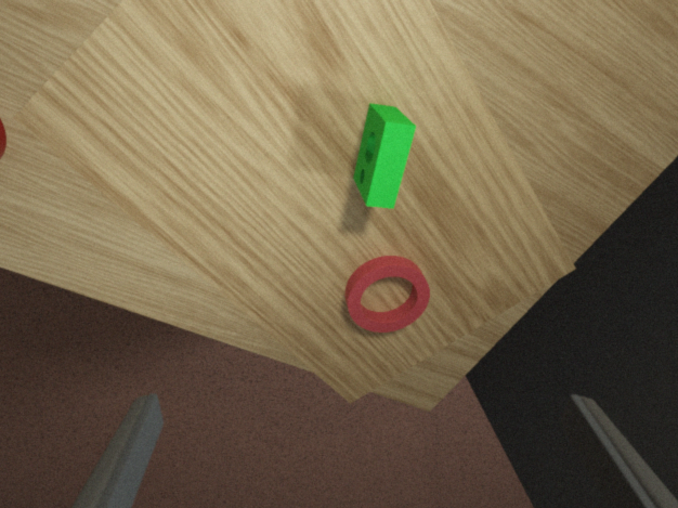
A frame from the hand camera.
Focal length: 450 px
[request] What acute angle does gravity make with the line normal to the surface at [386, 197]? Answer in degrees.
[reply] 0
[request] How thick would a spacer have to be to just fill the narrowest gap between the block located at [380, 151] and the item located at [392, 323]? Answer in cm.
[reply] 10.4
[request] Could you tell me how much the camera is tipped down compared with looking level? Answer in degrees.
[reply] 58
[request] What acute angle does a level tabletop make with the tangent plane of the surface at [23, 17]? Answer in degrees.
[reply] 0
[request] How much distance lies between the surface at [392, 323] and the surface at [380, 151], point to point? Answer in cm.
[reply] 26.7
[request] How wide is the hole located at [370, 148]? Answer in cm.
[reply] 3.2
